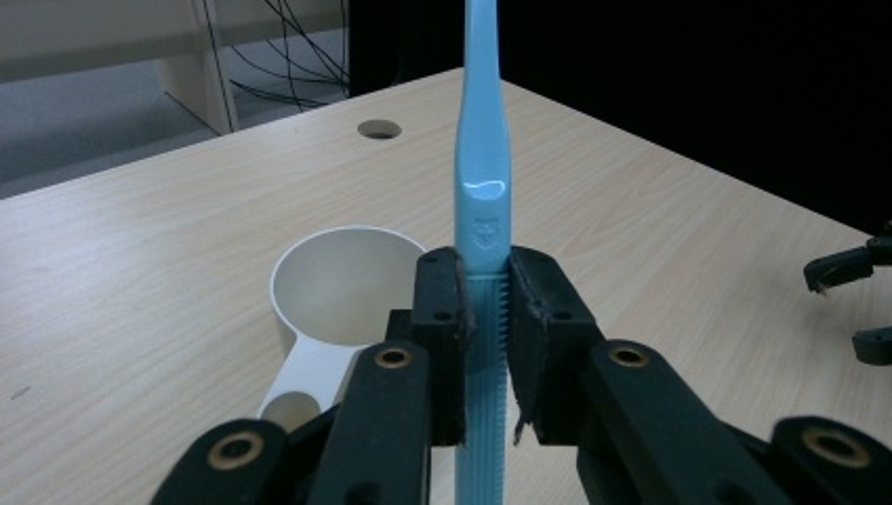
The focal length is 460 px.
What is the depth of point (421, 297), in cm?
8.4
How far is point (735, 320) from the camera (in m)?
0.349
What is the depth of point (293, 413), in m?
0.161
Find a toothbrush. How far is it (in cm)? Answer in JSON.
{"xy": [480, 137], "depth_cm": 9.4}
